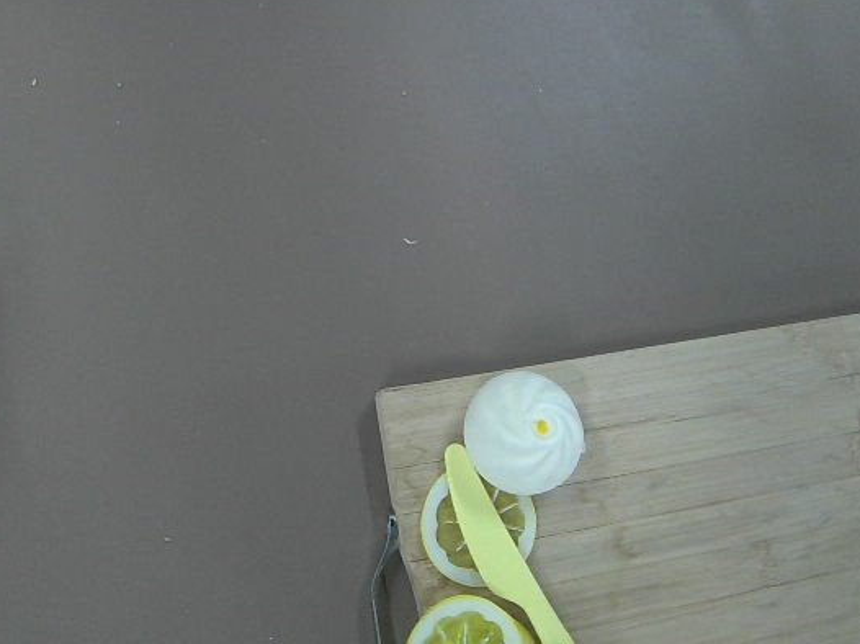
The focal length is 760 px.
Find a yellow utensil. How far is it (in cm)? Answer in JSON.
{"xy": [507, 574], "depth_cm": 36.7}
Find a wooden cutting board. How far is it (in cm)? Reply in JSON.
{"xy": [725, 512], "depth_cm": 39.9}
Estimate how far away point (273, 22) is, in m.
0.465
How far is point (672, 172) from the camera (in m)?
0.470
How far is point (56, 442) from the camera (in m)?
0.382
